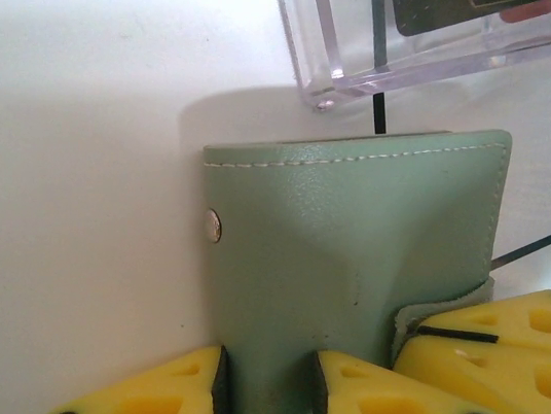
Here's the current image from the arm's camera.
[request] Robot: what's my move to the sage green leather card holder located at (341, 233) in my own frame, on all axes? Round it.
[reply] It needs 1 cm right, 3 cm up and 1 cm forward.
